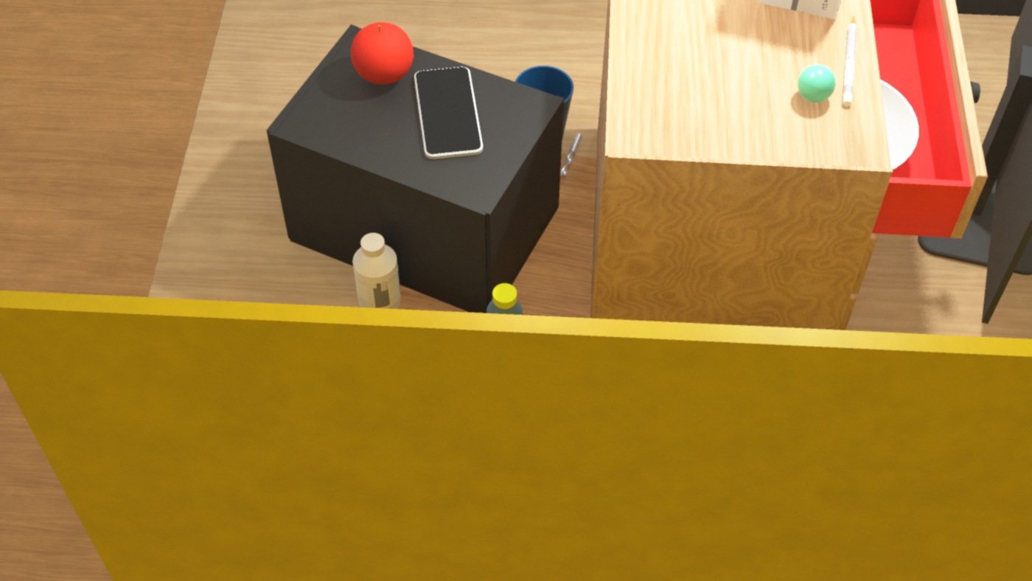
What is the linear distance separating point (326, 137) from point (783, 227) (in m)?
0.580

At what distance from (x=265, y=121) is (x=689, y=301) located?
2.376ft

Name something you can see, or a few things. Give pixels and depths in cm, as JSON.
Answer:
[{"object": "bottle", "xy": [377, 273], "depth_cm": 177.4}]

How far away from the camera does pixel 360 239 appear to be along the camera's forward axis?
72.20 inches

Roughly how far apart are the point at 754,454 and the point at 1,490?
1823 millimetres

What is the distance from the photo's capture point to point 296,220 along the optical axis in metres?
1.870

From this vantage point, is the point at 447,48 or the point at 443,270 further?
the point at 447,48

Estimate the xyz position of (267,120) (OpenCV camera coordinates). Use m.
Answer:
(-0.371, -0.253, 2.056)

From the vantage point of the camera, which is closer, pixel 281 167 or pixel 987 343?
pixel 987 343

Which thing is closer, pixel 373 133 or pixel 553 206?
pixel 373 133

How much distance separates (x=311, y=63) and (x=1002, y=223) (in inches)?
40.98

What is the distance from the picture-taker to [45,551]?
2660mm

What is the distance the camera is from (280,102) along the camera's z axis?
2.078 m

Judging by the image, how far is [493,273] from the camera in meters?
1.774

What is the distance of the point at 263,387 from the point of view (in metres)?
1.399

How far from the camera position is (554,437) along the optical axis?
1448 mm

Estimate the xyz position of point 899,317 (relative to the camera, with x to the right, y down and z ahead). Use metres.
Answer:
(0.515, 0.036, 1.850)

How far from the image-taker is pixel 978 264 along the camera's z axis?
1899 mm
